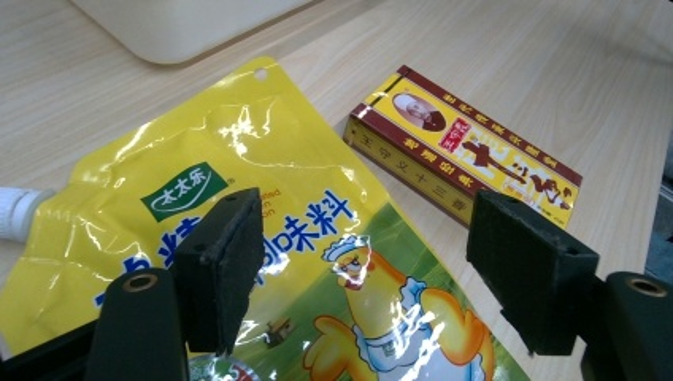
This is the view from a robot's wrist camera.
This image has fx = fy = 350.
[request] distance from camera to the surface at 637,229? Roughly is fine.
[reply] It's about 21 cm away.
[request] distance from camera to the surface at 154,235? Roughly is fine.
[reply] It's about 14 cm away.
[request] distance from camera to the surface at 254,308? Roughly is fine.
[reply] It's about 12 cm away.
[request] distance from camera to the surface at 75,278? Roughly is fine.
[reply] It's about 13 cm away.
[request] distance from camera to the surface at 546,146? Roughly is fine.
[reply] It's about 23 cm away.
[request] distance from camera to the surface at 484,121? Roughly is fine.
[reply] It's about 20 cm away.
